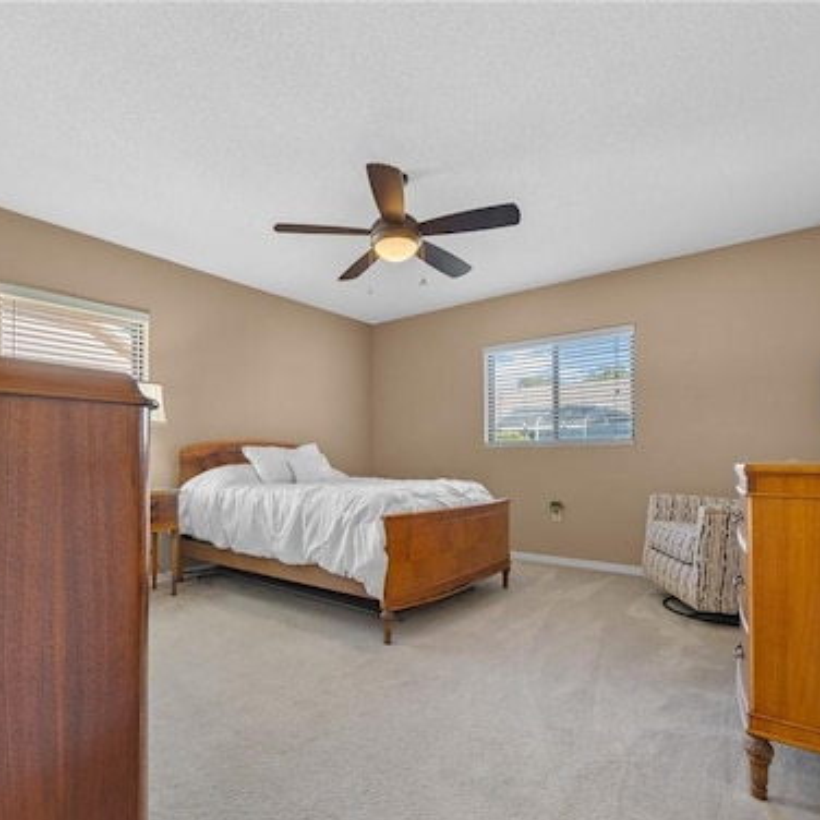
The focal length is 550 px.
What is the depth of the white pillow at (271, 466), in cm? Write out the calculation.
Edge pixels: (242, 450), (288, 450)
Real size ≈ 37.5 cm
Size in the image = 288 − 242 = 46 px
Distance = focal length × real size / size in the image = 550 × 37.5 / 46 = 448.4 cm
